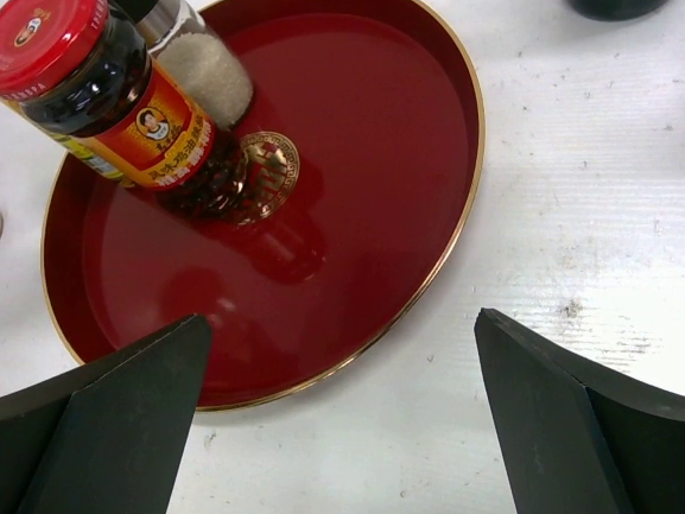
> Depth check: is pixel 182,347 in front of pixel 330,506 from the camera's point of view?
yes
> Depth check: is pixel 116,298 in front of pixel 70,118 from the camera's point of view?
no
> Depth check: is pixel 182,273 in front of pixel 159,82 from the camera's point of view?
no
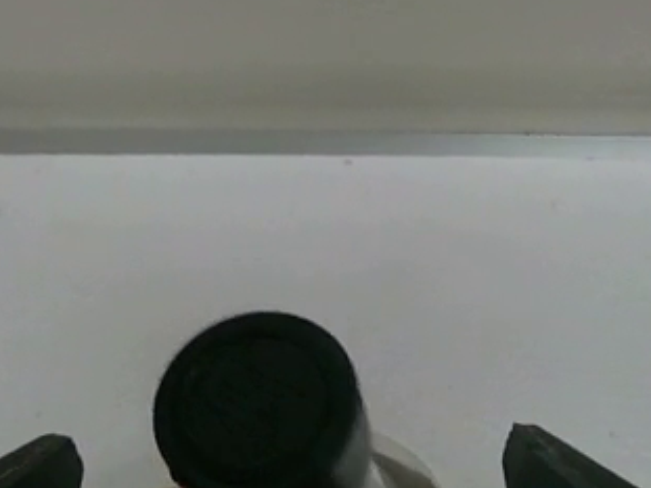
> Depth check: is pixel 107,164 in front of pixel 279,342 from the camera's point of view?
no
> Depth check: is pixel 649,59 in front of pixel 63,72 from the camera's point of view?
yes
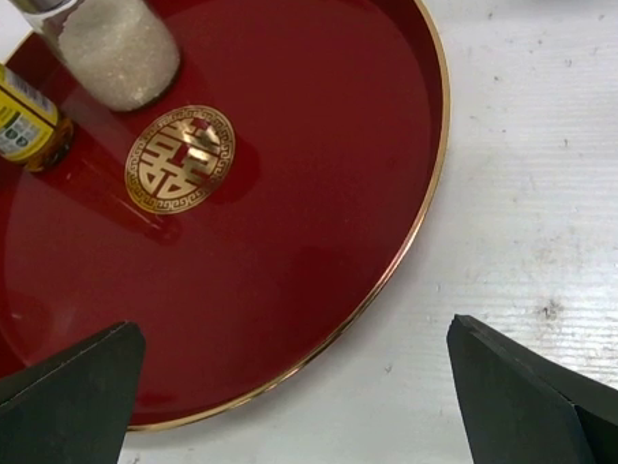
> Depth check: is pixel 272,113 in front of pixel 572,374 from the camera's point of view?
no
